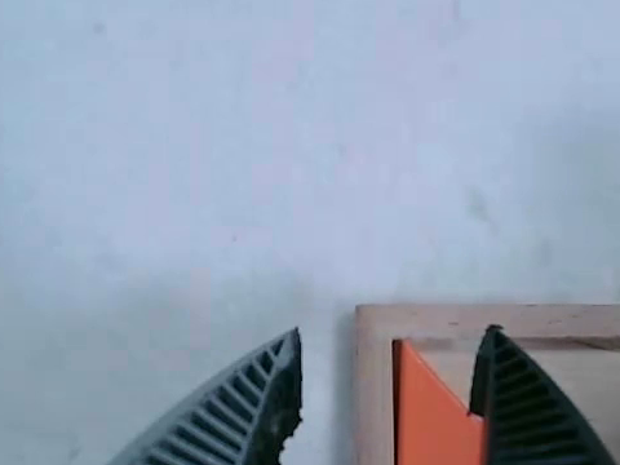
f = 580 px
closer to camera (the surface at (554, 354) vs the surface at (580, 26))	the surface at (554, 354)
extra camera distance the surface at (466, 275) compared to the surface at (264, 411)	7.5 centimeters
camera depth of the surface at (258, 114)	19.0 centimeters
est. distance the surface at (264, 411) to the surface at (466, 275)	9.5 centimeters
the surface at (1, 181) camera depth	18.2 centimeters
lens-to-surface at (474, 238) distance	17.9 centimeters
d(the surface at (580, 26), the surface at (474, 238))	8.8 centimeters
